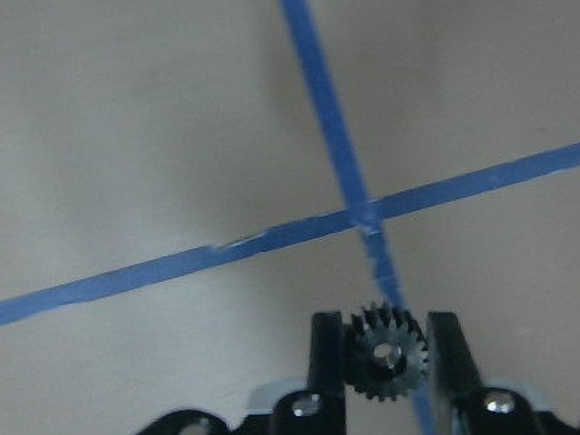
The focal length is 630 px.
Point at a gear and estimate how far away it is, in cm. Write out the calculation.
Position in the image: (388, 353)
Opposite edges: (346, 352), (427, 352)
Size in the image = 427 - 346 = 81 px
True size ≈ 1.9 cm
Depth = focal length * true size / size in the image = 630 * 1.9 / 81 = 14.8 cm
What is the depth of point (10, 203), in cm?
24.5
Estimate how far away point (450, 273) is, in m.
0.268
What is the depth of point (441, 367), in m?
0.128
